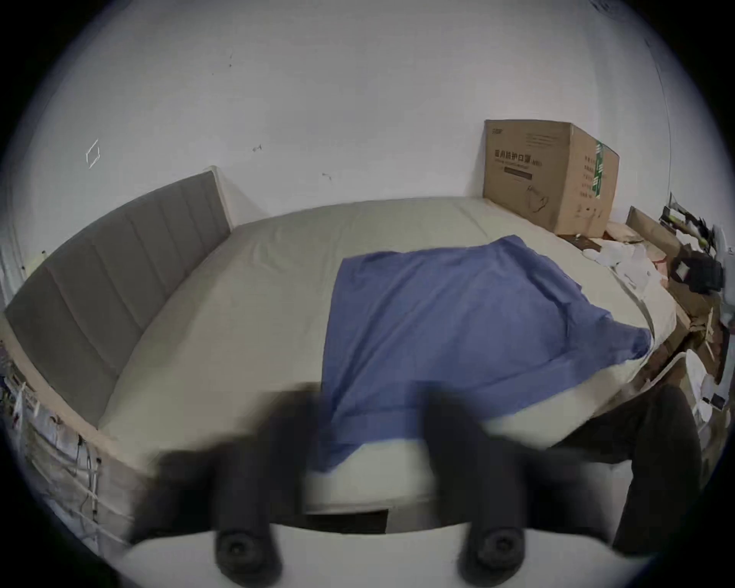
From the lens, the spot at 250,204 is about 101.8 cm away.
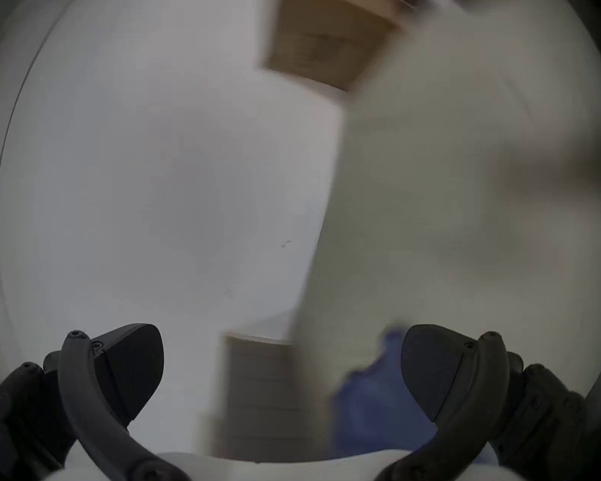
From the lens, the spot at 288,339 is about 113.6 cm away.
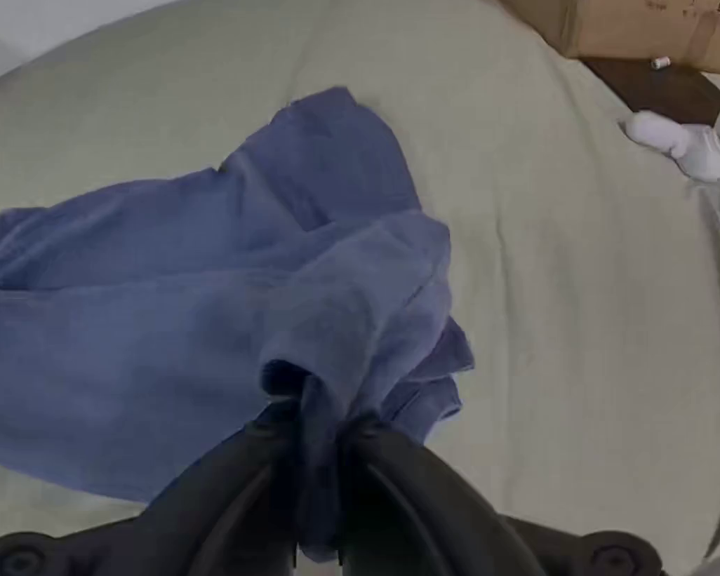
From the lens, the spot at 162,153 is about 41.2 cm away.
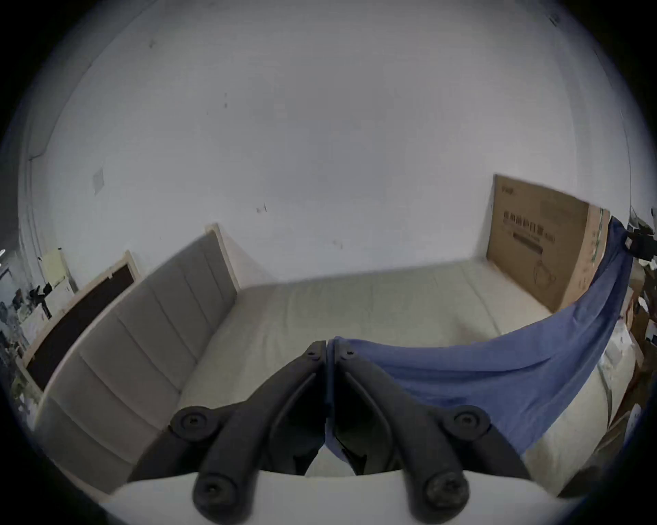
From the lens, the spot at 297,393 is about 6.5 cm away.
